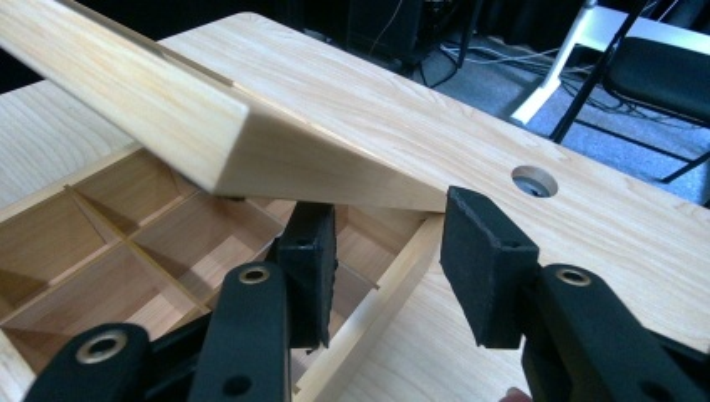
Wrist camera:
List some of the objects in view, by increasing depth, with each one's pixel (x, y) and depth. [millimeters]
wooden compartment box: [129, 240], 221 mm
black folding chair: [673, 81], 932 mm
white metal table leg: [523, 114], 1525 mm

